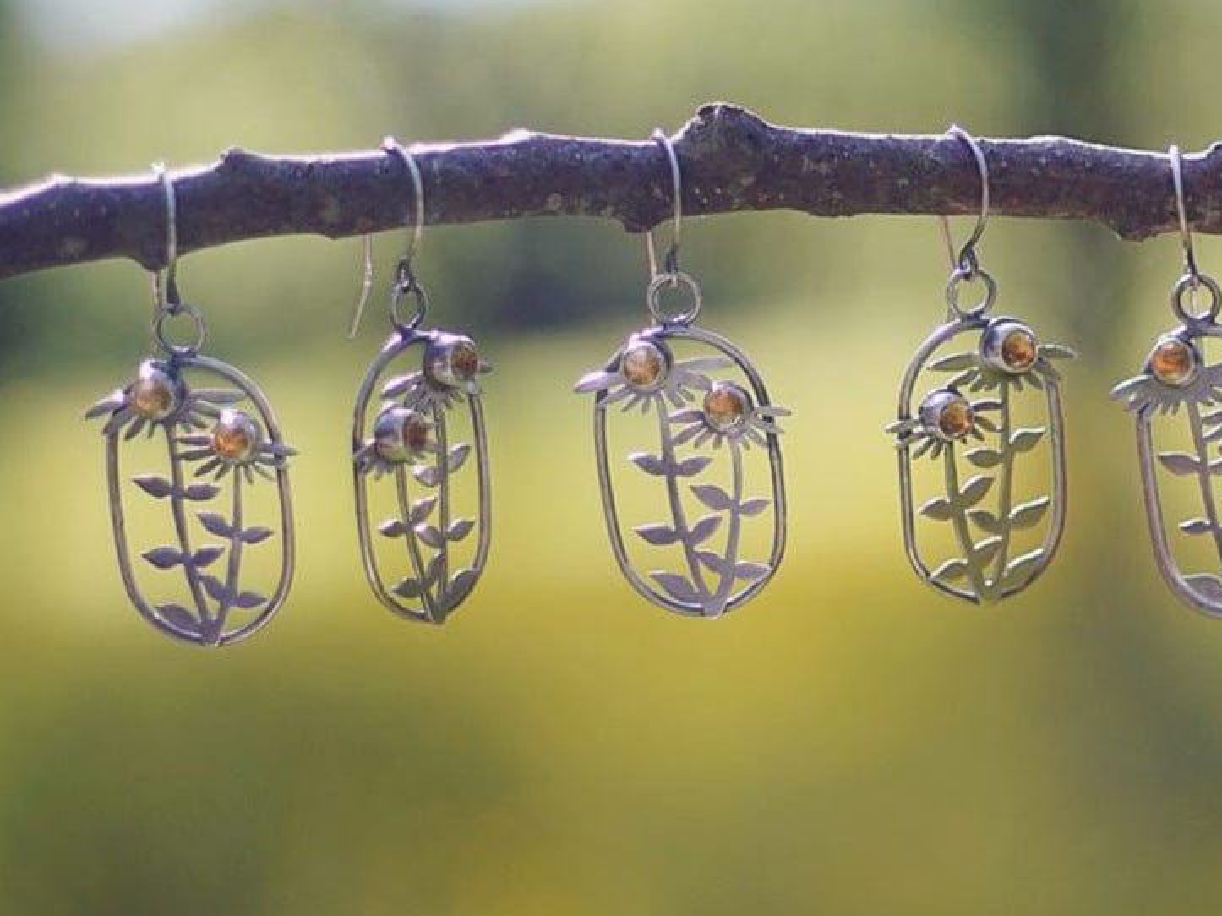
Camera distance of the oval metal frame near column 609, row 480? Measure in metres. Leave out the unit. 0.280
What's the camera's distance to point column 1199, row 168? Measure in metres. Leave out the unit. 0.283
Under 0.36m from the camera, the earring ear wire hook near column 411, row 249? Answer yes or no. Yes.
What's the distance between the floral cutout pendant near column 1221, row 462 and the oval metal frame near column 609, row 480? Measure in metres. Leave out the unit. 0.059
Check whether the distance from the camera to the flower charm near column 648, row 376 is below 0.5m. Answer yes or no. Yes.
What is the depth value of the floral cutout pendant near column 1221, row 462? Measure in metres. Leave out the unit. 0.288
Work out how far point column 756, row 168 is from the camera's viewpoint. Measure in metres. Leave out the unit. 0.271
